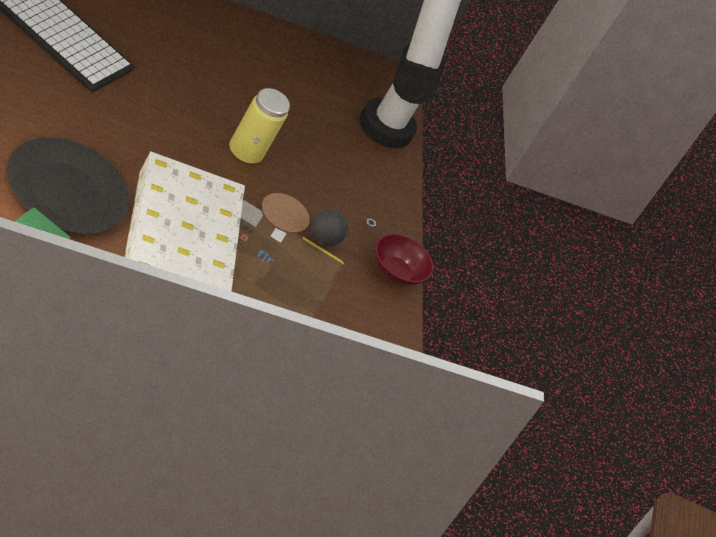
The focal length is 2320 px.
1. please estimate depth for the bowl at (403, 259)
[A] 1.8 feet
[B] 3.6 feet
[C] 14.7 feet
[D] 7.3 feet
[C] 14.7 feet
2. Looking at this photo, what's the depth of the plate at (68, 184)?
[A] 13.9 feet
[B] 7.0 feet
[A] 13.9 feet
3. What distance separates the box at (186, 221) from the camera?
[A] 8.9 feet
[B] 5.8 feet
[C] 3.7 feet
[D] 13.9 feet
[D] 13.9 feet
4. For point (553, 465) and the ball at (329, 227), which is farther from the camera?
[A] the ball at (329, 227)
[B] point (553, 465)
[B] point (553, 465)
